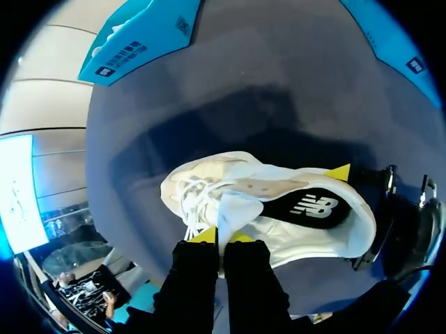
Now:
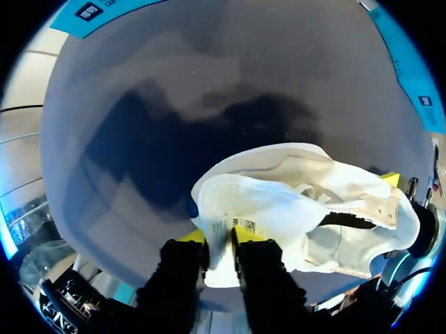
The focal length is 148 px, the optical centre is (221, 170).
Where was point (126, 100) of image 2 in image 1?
[140, 136]
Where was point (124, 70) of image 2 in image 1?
[137, 117]
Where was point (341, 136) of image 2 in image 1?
[275, 139]
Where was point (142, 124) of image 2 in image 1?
[149, 150]
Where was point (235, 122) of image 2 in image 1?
[191, 145]
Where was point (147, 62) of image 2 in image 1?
[148, 112]
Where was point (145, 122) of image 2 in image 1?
[151, 149]
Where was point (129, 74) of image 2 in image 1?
[140, 119]
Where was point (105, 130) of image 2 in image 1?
[131, 153]
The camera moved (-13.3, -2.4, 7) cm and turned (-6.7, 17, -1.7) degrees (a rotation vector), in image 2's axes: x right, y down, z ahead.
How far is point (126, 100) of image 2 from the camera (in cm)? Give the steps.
Match in image 1: (140, 136)
Lens distortion: too large to triangulate
Depth ≈ 14.5 cm
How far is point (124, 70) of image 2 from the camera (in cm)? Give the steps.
Match in image 1: (137, 117)
Lens distortion: too large to triangulate
Depth ≈ 13.5 cm
